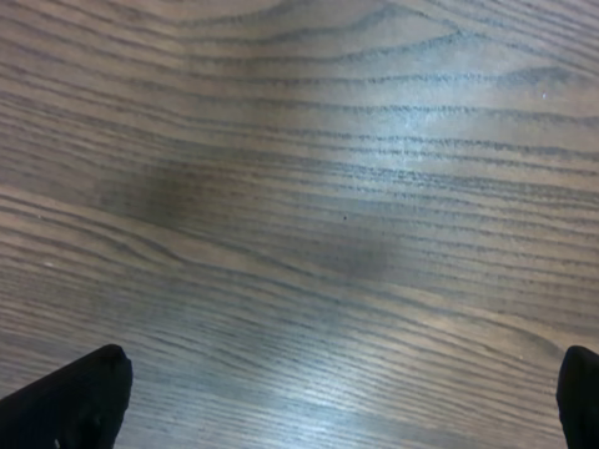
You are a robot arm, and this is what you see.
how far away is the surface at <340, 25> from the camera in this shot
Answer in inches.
Roughly 6.8 in

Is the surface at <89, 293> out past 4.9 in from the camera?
Yes

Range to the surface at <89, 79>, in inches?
Roughly 7.2 in

